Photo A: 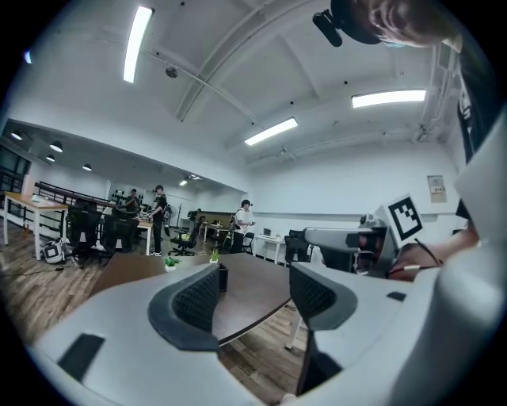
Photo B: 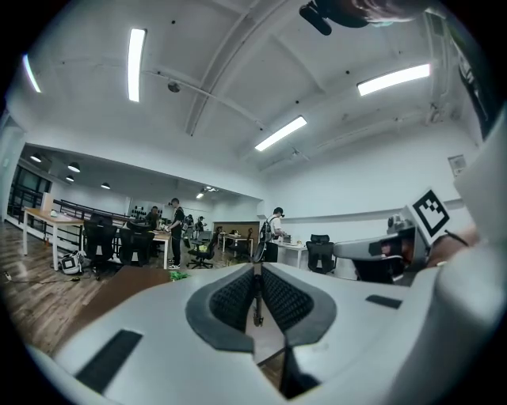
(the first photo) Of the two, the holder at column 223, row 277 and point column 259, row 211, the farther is point column 259, row 211.
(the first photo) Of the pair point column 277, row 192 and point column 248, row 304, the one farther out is point column 277, row 192.
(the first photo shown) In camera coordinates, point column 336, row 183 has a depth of 253cm.
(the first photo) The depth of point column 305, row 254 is 223cm.
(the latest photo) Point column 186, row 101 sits 190cm from the camera.
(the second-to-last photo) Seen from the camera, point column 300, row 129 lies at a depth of 249cm.
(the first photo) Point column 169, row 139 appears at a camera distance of 233cm.
